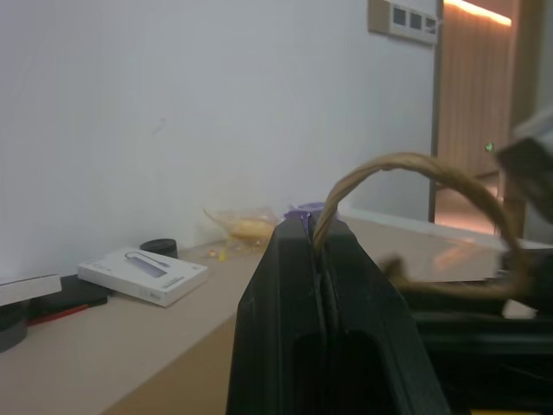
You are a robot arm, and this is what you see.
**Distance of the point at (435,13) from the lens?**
The point at (435,13) sits about 1160 millimetres away.

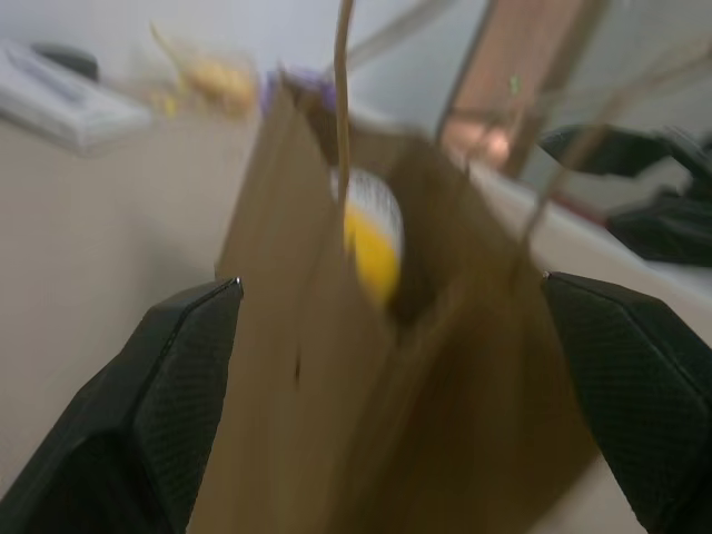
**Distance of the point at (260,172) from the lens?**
The point at (260,172) sits about 215 millimetres away.

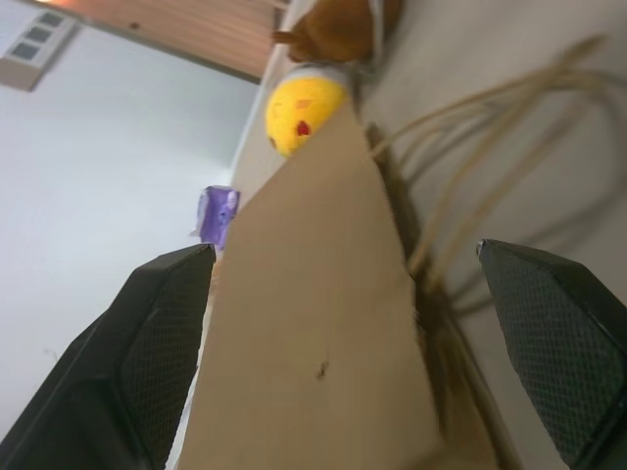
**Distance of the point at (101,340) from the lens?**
The point at (101,340) sits about 60 millimetres away.

